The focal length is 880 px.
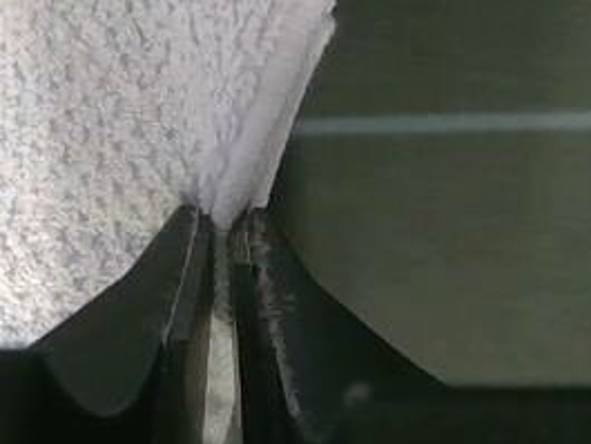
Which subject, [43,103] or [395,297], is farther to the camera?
[395,297]

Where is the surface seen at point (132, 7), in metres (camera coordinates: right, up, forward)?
(-0.026, 0.034, 0.134)

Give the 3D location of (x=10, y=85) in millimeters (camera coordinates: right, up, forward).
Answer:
(-46, 22, 137)

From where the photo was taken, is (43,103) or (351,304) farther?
(351,304)

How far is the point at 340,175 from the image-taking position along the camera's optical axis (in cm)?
15.3

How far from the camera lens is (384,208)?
15.5 cm

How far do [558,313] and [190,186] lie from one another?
0.070m

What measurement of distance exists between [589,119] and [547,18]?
0.019 m

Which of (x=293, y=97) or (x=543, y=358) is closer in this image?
(x=293, y=97)

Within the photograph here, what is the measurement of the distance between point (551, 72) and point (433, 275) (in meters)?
0.041

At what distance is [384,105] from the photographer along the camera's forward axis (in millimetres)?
149

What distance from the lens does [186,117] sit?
0.460 feet

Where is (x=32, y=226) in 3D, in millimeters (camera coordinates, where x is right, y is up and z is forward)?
(-45, -1, 146)

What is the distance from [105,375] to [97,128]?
2.83 inches

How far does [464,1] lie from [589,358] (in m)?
0.069

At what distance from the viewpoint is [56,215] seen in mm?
146

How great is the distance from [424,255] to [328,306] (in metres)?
0.061

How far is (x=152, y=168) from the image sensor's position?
14.3 centimetres

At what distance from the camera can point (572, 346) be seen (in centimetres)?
16.4

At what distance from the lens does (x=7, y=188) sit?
5.64 inches

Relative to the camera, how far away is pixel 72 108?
0.139 m
